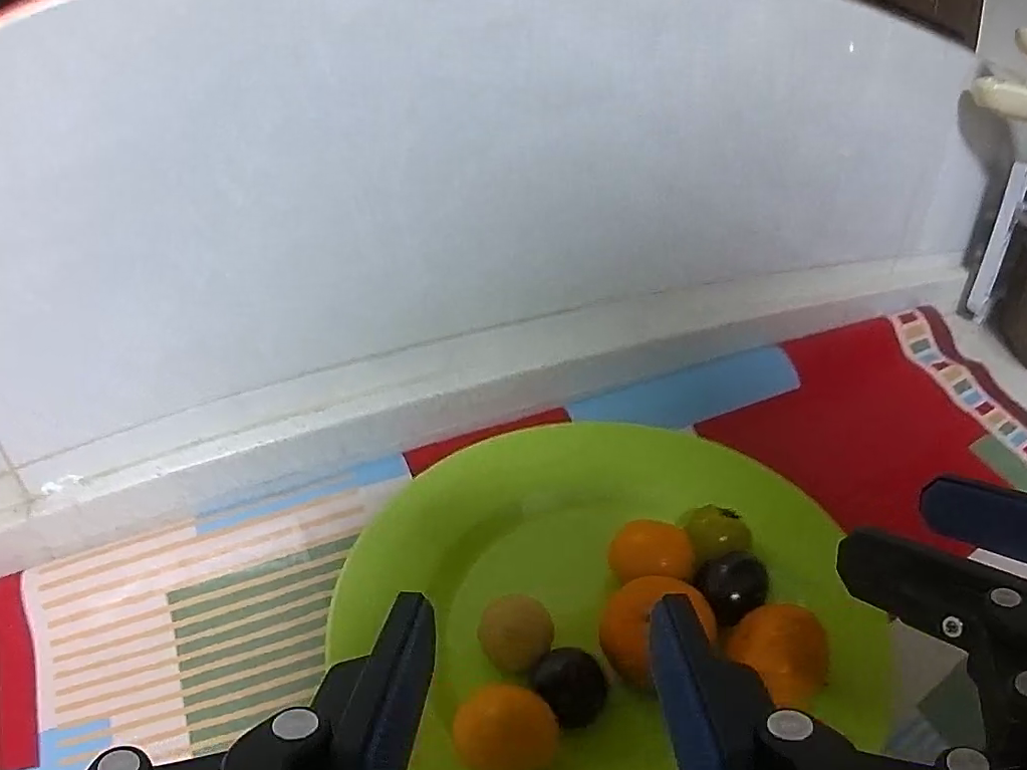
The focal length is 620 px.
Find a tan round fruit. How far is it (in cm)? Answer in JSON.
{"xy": [512, 629], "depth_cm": 20.8}
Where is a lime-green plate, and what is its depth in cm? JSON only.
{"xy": [518, 512], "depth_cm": 27.2}
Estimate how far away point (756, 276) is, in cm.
35.8
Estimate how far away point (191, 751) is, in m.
0.186
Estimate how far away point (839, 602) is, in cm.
22.9
